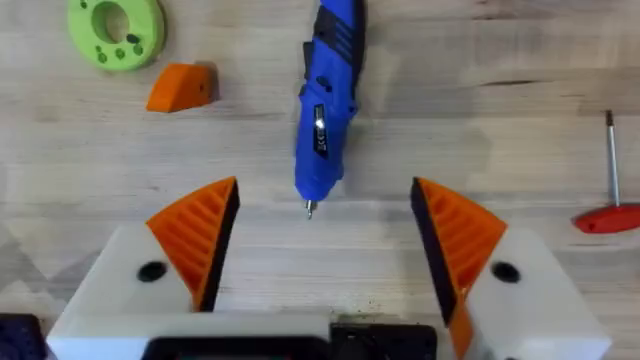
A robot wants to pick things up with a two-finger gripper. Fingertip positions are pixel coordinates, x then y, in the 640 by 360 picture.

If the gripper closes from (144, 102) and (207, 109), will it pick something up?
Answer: Yes

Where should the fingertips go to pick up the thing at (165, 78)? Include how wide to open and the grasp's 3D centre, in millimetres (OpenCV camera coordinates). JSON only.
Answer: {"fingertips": [[137, 88], [214, 91]], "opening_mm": 70, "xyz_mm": [-130, -74, 321]}

